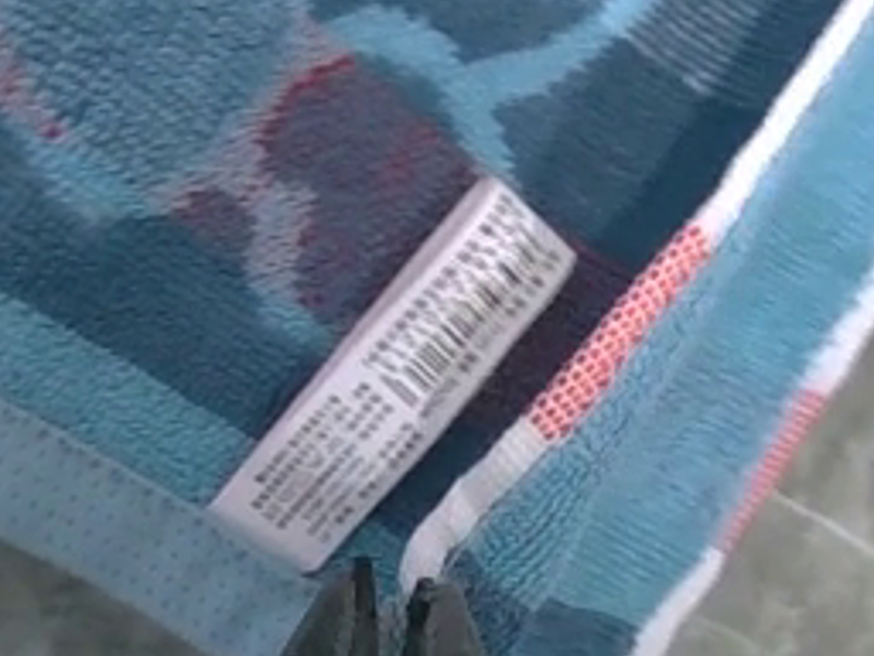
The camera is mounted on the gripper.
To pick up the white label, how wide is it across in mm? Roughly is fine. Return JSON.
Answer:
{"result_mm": 18}
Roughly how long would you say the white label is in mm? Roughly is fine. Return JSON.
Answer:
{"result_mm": 56}
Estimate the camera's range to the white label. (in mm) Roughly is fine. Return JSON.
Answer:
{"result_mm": 178}
